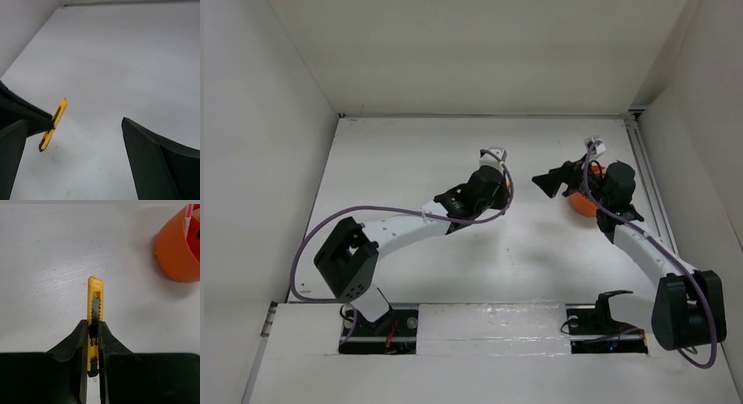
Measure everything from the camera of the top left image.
How far is the fingertip position from the yellow-black pen at [55, 118] (m)? Tell me briefly. Answer: 0.103 m away.
